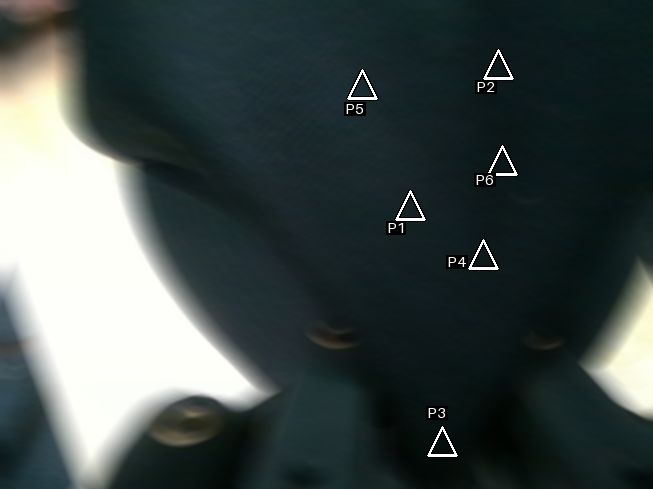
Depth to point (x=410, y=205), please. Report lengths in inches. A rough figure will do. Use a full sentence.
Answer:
From where the picture was taken, point (x=410, y=205) is about 3in away.
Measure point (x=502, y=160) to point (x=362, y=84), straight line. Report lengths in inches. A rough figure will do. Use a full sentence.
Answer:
The real-world distance between point (x=502, y=160) and point (x=362, y=84) is approximately 1in.
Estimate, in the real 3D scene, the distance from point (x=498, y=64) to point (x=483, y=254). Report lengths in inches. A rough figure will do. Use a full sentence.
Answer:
The distance separating point (x=498, y=64) and point (x=483, y=254) is roughly 1in.
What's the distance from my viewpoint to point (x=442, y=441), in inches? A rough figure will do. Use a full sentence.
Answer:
Along the camera's viewing axis, point (x=442, y=441) is 3in out.
